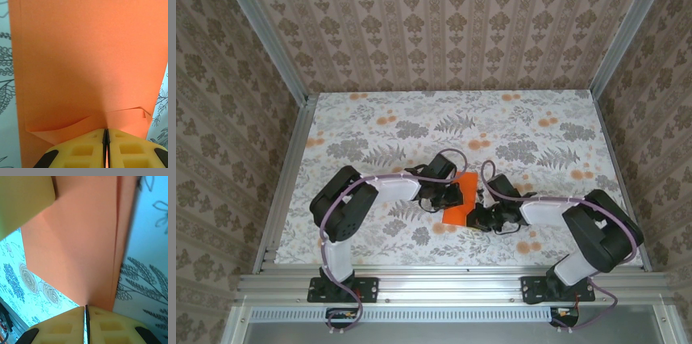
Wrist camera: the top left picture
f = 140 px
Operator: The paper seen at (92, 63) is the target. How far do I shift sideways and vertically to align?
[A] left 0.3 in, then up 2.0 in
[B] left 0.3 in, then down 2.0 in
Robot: A
